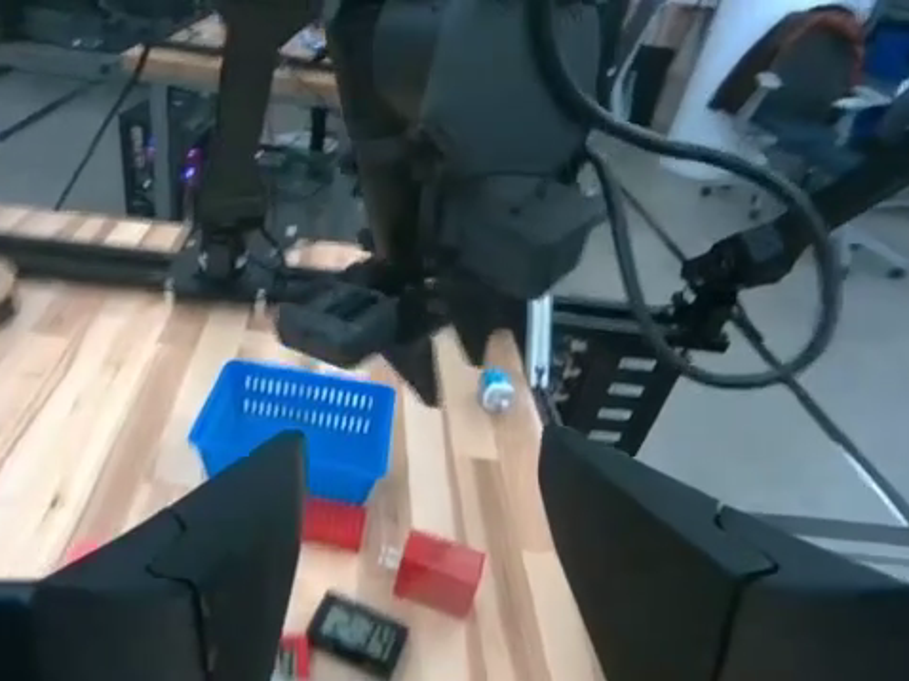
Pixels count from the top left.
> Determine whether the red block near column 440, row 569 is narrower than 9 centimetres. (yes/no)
Yes.
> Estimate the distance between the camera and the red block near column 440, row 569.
42.4 centimetres.
